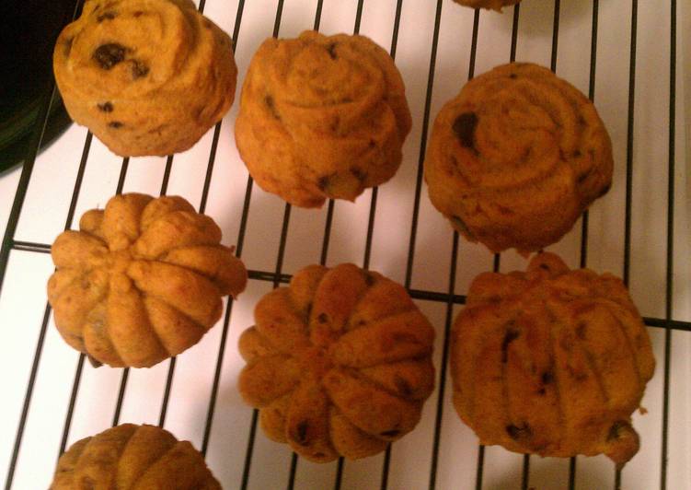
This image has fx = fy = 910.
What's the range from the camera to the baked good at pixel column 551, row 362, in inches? 11.7
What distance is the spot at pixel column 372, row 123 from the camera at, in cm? 32.0
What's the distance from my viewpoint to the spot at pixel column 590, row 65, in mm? 383
